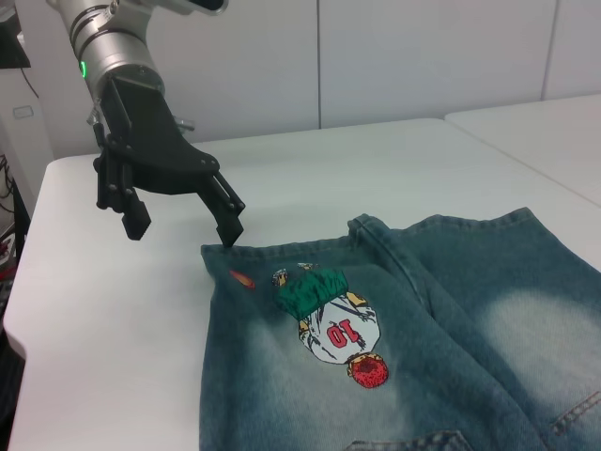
Query: Distance between pixel [262, 427] and pixel [463, 193] please
[centimeters] Digits only.
Result: 39.9
Query: Pixel [262, 427] and pixel [155, 225]: which is further from the camera?
Result: pixel [155, 225]
Query: Compare the depth of pixel [463, 193] and pixel [93, 374]; which is closer to the camera?
Result: pixel [93, 374]
Query: farther from camera: pixel [371, 188] or pixel [290, 423]?
Result: pixel [371, 188]
Query: Guess how far pixel [63, 341] is from the lens. [centimeters] Digits only.
Result: 43.3
